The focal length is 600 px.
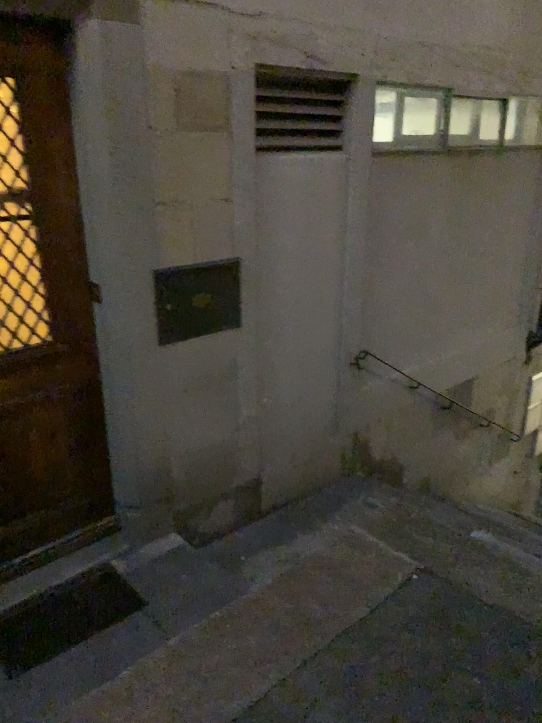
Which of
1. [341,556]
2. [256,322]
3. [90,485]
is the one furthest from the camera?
[256,322]

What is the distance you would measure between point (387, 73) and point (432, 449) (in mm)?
2729

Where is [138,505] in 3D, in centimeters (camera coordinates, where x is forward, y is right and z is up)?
(291, -64, -74)

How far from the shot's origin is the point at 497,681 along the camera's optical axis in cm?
164

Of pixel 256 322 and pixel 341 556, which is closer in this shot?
pixel 341 556

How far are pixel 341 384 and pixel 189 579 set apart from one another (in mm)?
1505

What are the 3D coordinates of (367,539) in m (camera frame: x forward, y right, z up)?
(2.22, 0.36, -0.69)

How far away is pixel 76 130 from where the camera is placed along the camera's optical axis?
2346mm

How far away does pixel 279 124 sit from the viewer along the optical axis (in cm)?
296

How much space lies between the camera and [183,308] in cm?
278

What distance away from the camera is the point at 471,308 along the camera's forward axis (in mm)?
4613

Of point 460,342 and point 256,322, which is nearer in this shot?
point 256,322

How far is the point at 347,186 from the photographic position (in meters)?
3.30

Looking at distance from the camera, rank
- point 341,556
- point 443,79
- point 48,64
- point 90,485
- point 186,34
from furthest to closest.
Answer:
point 443,79
point 90,485
point 186,34
point 48,64
point 341,556

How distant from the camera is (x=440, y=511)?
10.9ft

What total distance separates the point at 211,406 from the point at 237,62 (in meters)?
1.61

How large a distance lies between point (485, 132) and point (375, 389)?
1.88 meters

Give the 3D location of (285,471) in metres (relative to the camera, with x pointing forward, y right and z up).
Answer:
(3.59, 0.09, -0.70)

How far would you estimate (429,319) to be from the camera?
4242 mm

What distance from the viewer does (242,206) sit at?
113 inches

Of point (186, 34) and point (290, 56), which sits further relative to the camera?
point (290, 56)

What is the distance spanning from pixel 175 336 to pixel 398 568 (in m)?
1.41

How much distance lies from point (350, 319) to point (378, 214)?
25.3 inches
